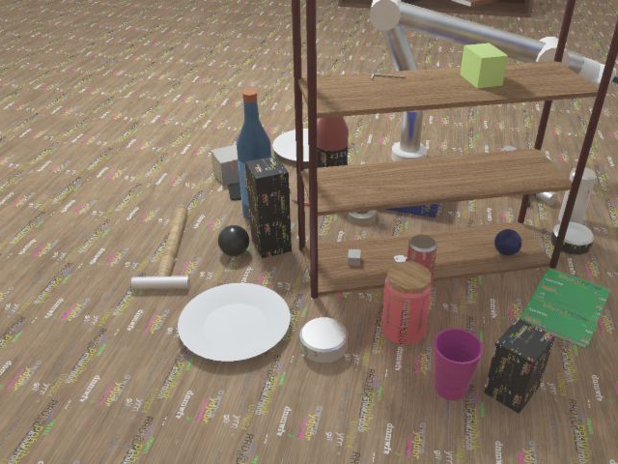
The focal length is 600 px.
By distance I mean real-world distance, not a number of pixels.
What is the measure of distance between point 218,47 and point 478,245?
1516mm

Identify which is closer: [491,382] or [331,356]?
[491,382]

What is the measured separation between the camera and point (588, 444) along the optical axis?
905 millimetres

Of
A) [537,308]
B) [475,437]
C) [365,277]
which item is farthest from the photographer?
[365,277]

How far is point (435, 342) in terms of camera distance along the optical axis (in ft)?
3.107

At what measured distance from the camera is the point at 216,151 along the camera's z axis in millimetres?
1548

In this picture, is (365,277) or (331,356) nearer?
(331,356)

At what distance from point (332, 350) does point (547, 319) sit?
1.359 feet

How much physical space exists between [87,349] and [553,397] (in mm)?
807

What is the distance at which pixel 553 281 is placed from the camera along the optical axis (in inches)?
47.18

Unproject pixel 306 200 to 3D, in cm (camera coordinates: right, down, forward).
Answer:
(-0.6, -7.7, 147.7)

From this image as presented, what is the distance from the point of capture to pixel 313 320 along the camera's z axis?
1086 millimetres

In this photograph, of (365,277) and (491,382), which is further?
(365,277)

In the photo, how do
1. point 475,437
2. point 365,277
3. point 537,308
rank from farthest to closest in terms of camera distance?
point 365,277 > point 537,308 > point 475,437

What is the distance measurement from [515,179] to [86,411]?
872 millimetres

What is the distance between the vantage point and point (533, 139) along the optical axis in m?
1.729

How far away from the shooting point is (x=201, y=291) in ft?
3.966

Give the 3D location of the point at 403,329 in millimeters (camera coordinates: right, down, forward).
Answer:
(165, 170, 1052)

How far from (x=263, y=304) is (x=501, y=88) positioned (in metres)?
0.590

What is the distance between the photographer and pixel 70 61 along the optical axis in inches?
89.92

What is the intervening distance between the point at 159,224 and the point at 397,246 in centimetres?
54.7

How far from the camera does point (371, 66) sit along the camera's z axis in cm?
222.2

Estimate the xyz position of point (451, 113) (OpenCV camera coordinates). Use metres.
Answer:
(0.448, -0.372, 1.879)
